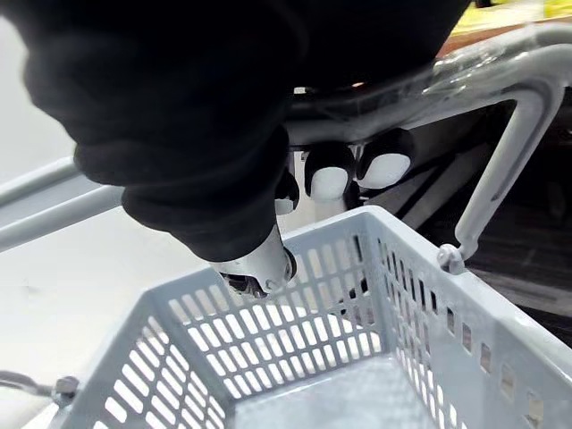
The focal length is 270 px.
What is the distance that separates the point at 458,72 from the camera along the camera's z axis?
6.9 centimetres

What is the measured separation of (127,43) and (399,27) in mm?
50

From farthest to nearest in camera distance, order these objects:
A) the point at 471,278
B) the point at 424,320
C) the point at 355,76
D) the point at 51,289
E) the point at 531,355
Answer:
the point at 51,289, the point at 424,320, the point at 471,278, the point at 531,355, the point at 355,76

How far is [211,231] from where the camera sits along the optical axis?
2.86 inches

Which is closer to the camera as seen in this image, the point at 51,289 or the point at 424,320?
the point at 424,320

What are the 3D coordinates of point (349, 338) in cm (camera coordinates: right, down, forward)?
(9.3, 15.2, 35.5)

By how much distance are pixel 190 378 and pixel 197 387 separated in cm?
1.3

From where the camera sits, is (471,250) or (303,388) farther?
(303,388)

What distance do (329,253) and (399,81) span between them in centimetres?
23.4

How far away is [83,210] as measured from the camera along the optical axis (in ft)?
0.356

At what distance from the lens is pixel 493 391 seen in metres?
0.132

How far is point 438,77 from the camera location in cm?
6.9

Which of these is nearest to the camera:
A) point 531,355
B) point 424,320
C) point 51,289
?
point 531,355

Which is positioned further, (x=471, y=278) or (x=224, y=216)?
(x=471, y=278)

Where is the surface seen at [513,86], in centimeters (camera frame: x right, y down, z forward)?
(6.2, -3.6, 7.1)

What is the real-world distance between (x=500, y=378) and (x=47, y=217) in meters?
0.212

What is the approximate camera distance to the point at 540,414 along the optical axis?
102 mm

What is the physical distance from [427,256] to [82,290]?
62.3 cm

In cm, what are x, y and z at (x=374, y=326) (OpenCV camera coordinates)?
(11.2, 12.1, 31.6)

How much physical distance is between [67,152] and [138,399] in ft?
1.663

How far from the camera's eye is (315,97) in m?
0.066

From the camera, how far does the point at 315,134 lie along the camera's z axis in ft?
0.246

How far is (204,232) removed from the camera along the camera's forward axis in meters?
0.072
